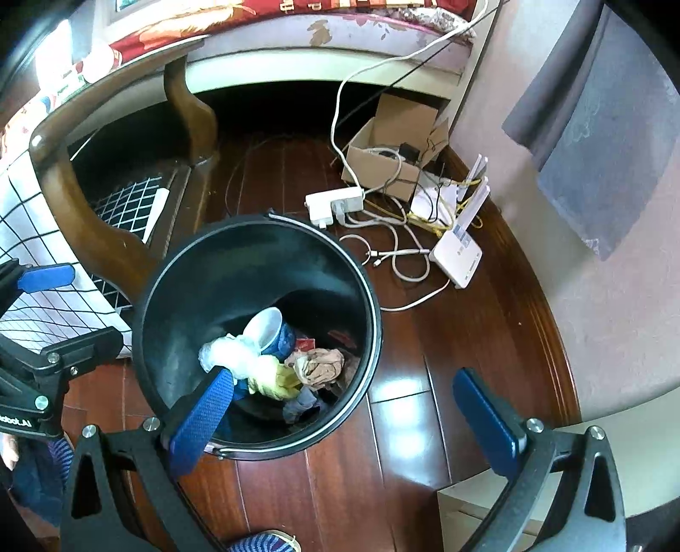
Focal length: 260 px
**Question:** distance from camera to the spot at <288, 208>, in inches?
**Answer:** 24.3

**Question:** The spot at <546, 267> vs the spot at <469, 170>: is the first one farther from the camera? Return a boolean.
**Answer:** false

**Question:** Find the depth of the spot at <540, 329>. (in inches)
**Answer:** 19.5

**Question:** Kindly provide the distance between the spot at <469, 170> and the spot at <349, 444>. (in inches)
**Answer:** 32.2

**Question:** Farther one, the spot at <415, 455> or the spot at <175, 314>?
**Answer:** spot at <415, 455>

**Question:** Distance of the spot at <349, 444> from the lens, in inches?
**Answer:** 15.1

